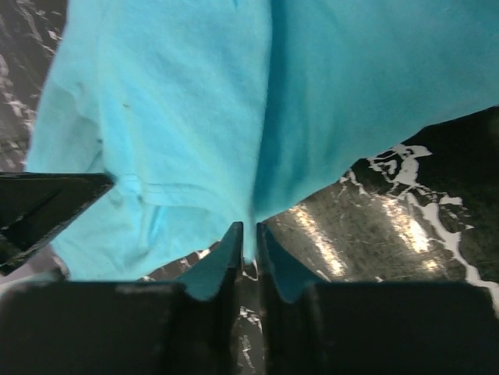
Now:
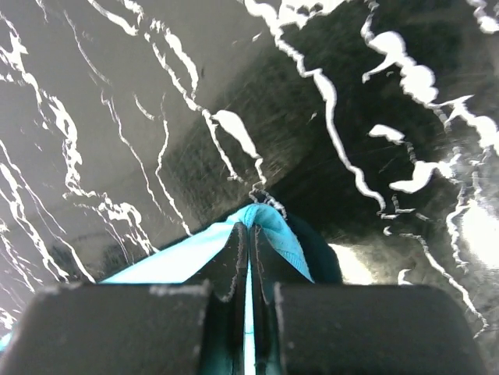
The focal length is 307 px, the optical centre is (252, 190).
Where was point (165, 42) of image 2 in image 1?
out of view
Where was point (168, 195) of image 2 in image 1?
out of view
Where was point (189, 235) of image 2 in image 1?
out of view
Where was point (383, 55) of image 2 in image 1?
out of view
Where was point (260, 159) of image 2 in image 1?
out of view
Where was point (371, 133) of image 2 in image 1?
out of view
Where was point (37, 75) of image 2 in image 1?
out of view
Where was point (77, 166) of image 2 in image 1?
out of view
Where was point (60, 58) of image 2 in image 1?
out of view
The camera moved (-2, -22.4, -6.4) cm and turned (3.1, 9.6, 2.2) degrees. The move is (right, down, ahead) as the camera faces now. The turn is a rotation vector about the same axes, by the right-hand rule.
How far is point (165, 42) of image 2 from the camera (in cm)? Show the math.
Match in image 1: out of view, so can't triangulate
Estimated depth ~ 14.1 cm
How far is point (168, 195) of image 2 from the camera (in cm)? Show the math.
Match in image 1: out of view, so can't triangulate
Estimated depth ~ 17.8 cm
